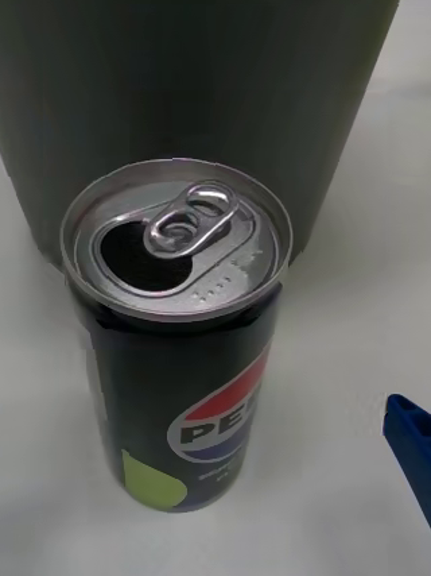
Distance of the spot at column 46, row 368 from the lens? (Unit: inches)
Looks like 8.5 in.
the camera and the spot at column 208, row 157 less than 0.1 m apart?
no
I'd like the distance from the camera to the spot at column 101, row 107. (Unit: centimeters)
16.2 cm.
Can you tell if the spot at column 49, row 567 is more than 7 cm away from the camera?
yes
